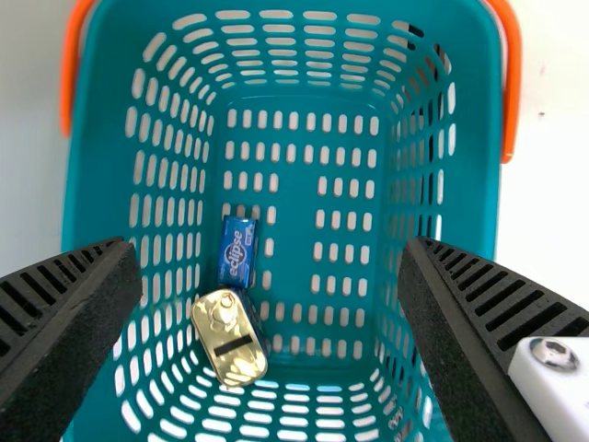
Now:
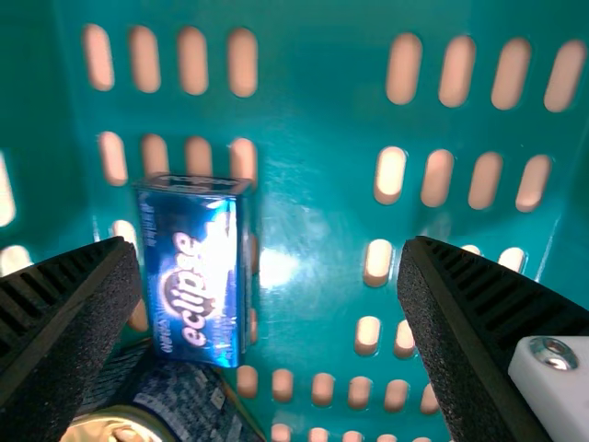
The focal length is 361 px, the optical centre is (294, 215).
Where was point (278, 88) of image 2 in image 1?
[283, 189]
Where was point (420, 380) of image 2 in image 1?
[338, 306]
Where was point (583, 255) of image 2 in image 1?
[383, 243]
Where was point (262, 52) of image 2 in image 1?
[279, 178]
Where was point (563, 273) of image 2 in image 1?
[380, 252]
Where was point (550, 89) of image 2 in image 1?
[367, 191]
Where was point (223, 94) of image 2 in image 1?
[266, 190]
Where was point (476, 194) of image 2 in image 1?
[349, 225]
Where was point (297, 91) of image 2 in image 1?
[289, 190]
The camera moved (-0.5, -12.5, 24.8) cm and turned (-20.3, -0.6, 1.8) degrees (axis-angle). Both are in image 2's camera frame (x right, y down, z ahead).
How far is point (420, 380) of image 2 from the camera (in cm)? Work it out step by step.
Same point in image 1: (338, 306)
Lens distortion: small
With the camera's turn undone = (338, 306) rotated by (20.3, 0.6, -1.8) degrees = (342, 175)
Shift in y = 175 − 380 = -205 px
Pixels from centre = 175 − 215 = -40 px
Depth = (focal length × move down − pixels from centre × move ahead) / shift = (361 × (-12.5) − (-40) × 24.8) / (-205) = (-4512.5 − (-992)) / (-205) = -3520.5 / (-205) = 17.2 cm
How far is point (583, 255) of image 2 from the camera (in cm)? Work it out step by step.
Same point in image 1: (383, 243)
Lens distortion: small
With the camera's turn undone = (383, 243) rotated by (20.3, 0.6, -1.8) degrees = (389, 109)
Shift in x = 389 − 583 = -194 px
Pixels from centre = 389 − 294 = 95 px
Depth = (focal length × move right − pixels from centre × move ahead) / shift = (361 × (-0.5) − 95 × 24.8) / (-194) = (-180.5 − 2356) / (-194) = -2536.5 / (-194) = 13.1 cm
